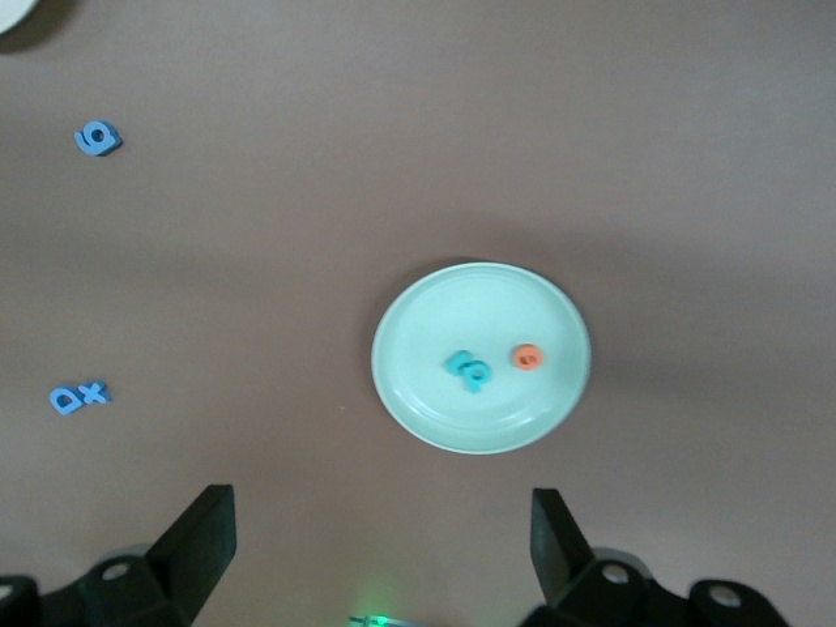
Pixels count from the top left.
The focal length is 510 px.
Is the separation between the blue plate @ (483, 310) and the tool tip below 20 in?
yes

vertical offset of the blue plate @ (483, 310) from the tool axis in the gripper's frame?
1.1 in up

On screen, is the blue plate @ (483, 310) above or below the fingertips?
above

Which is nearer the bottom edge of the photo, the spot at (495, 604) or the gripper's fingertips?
the spot at (495, 604)

